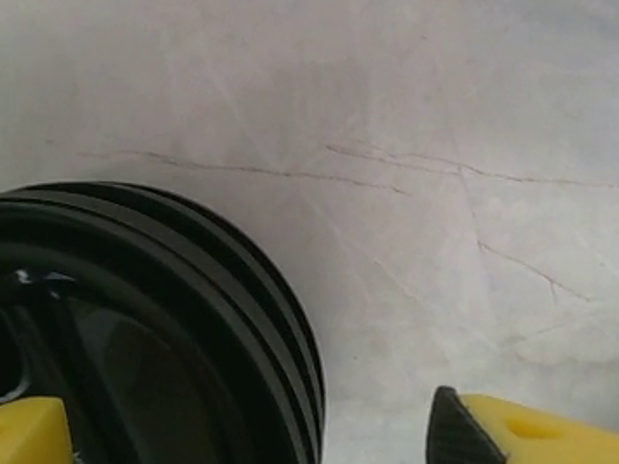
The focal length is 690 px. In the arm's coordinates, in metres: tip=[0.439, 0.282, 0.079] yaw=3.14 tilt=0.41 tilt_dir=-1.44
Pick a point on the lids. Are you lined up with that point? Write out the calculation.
Lids: pixel (40, 346)
Spot straight below the gripper: (254, 412)
Error right in the picture ~ -0.036 m
Error up in the picture ~ 0.007 m
Picture right, in the arm's axes = (cos(yaw), sin(yaw)) = (cos(3.14), sin(3.14)) = (-1.000, 0.002)
Picture up, in the arm's axes = (-sin(yaw), cos(yaw)) = (-0.002, -1.000)
Move = error right * picture right + error up * picture up = -0.036 * (-1.000, 0.002) + 0.007 * (-0.002, -1.000) = (0.036, -0.007) m
Goal = tip + move = (0.439, 0.282) + (0.036, -0.007) = (0.475, 0.275) m
Distance to move = sqrt(0.036**2 + (-0.007)**2) = 0.037 m
Lined up (within 0.02 m)? 0.037 >= 0.02, so no
